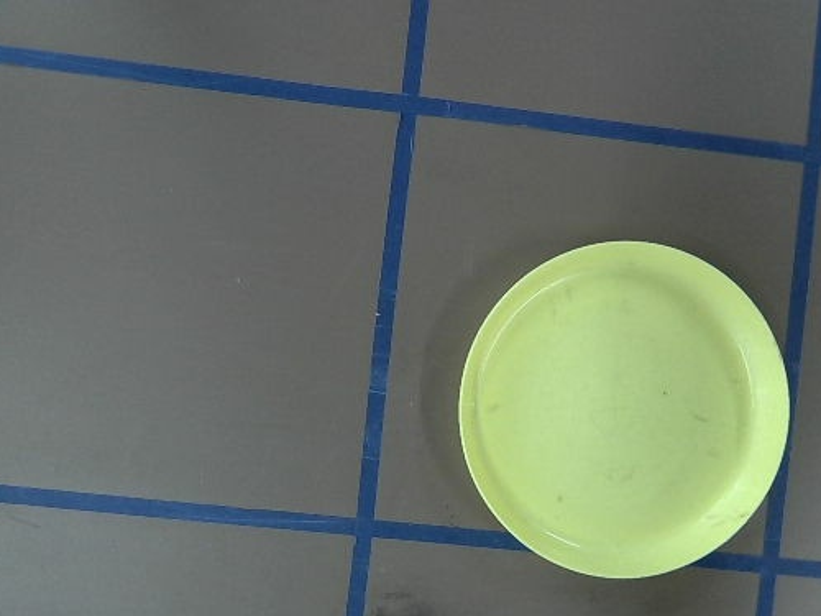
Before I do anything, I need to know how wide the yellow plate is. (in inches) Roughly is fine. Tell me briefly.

The yellow plate measures 7 inches across.

